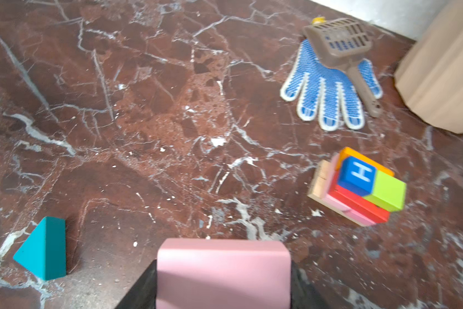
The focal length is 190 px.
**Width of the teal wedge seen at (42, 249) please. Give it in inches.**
1.7 in.

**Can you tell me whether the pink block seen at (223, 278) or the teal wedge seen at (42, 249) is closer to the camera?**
The pink block.

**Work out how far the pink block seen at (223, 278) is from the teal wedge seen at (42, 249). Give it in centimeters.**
20.6 cm.

